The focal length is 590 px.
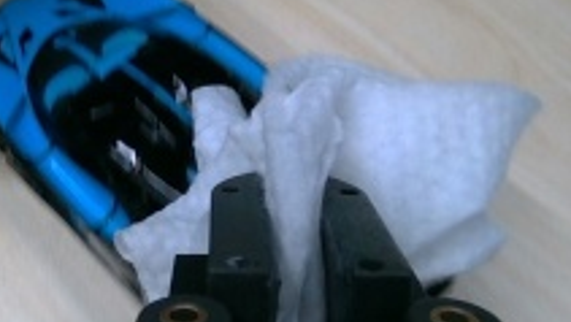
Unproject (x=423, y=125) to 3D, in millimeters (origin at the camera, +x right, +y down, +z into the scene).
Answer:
(22, -6, 97)

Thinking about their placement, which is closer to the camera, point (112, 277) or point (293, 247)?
point (293, 247)

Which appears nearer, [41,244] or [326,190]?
[326,190]

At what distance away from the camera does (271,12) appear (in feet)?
0.644

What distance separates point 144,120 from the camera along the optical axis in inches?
5.53

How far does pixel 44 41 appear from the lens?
0.520ft

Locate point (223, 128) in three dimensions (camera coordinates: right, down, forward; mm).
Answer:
(-11, -6, 105)

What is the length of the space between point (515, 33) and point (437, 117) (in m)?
0.110

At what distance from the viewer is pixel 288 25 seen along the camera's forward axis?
0.193m

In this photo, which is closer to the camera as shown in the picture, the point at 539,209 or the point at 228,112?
the point at 228,112

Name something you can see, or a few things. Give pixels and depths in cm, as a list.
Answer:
- bunched white wet wipe [382, 150]: 9.7 cm

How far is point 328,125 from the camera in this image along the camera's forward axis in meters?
0.091

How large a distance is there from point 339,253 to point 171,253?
0.103 ft

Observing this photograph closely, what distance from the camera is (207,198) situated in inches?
3.80

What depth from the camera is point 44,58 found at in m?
0.155

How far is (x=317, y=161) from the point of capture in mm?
88

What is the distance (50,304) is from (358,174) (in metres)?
0.091

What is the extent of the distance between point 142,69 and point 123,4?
28 mm
